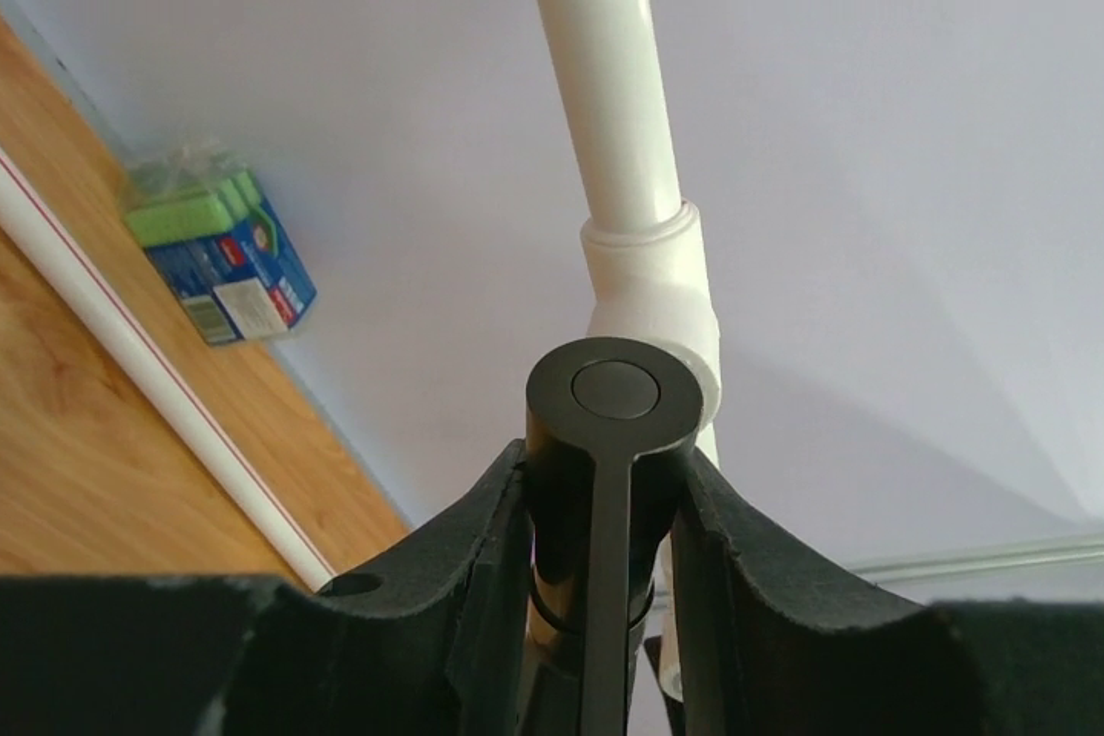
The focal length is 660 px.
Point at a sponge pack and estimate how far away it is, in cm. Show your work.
Location: (218, 253)
Edges: (163, 278), (272, 210)
Size in pixels = √((272 - 163)² + (278 - 210)²) = 128 px
Physical size ≈ 9.4 cm
Distance from the camera = focal length · physical size / size in pixels = 660 · 9.4 / 128 = 48.5 cm
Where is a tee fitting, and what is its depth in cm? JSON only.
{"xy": [653, 284], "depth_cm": 18.0}
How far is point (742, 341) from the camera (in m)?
0.67
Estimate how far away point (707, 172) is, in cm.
53.8
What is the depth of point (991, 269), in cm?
61.8
